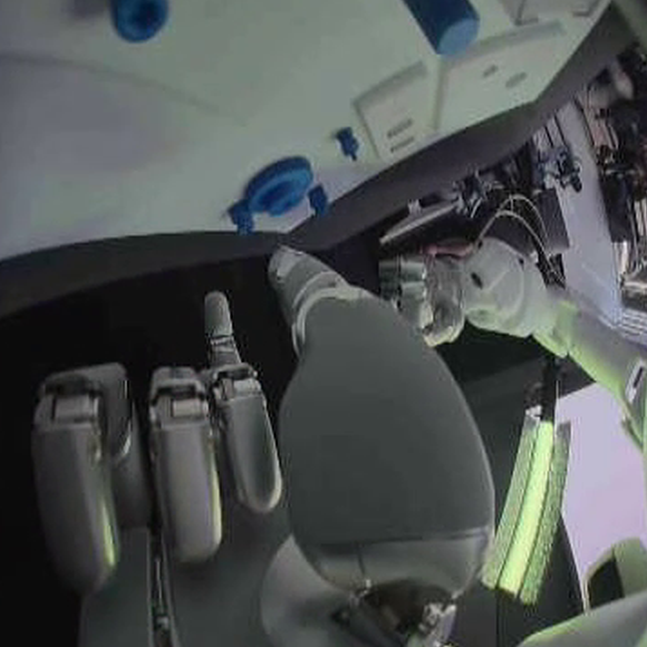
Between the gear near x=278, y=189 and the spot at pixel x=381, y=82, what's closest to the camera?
the spot at pixel x=381, y=82

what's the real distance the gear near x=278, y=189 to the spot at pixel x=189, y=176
7.5 cm

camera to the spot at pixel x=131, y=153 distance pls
8.5 cm

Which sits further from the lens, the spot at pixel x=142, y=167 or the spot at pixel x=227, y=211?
the spot at pixel x=227, y=211

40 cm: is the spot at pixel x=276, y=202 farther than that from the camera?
nope

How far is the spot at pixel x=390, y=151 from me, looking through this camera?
22.5 cm

